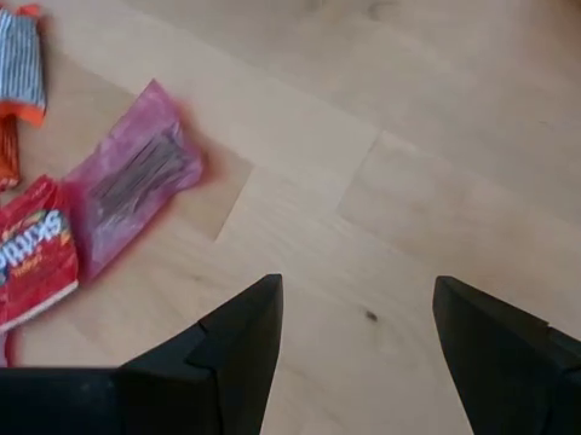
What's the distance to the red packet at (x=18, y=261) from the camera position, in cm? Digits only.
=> 25.0
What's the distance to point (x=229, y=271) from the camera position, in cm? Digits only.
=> 21.3
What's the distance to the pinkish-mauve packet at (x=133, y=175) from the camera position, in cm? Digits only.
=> 23.4
